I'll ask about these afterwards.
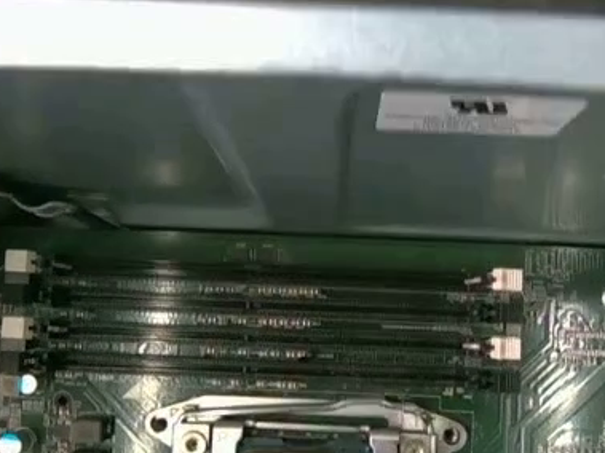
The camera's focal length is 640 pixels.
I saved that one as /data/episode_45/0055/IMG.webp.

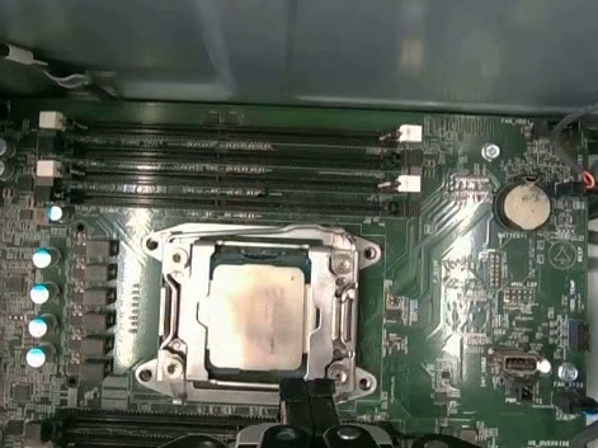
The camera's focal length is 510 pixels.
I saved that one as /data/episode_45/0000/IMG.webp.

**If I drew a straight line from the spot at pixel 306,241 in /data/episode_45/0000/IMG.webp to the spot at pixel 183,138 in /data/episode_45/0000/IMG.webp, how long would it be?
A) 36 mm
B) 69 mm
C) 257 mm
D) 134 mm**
B) 69 mm

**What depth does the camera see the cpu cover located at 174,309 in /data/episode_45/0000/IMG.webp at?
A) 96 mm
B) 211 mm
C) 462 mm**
B) 211 mm

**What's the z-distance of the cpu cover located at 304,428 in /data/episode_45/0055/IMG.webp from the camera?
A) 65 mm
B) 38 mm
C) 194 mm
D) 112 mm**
C) 194 mm

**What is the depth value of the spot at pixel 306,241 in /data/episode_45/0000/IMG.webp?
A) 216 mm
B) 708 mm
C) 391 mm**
A) 216 mm

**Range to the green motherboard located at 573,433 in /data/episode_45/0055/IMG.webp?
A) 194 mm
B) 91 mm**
A) 194 mm

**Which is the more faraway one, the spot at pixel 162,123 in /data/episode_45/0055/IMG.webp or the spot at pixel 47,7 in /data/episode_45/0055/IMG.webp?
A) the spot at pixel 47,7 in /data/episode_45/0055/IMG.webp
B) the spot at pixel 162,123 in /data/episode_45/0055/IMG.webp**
B) the spot at pixel 162,123 in /data/episode_45/0055/IMG.webp

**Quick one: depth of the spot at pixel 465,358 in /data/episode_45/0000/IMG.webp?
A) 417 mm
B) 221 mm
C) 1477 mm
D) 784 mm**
B) 221 mm

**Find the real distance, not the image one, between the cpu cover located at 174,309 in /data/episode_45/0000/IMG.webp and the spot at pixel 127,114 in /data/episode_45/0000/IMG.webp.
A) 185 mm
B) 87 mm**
B) 87 mm

